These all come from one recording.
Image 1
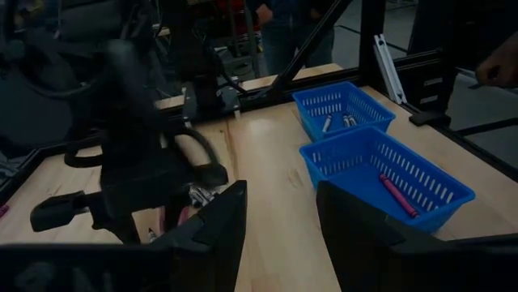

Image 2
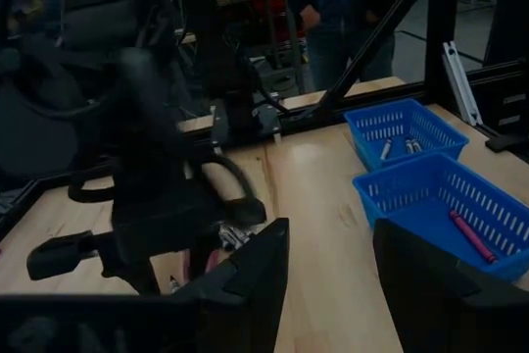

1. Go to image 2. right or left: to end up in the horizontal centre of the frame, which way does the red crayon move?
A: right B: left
B: left
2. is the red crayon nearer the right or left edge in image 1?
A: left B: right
B: right
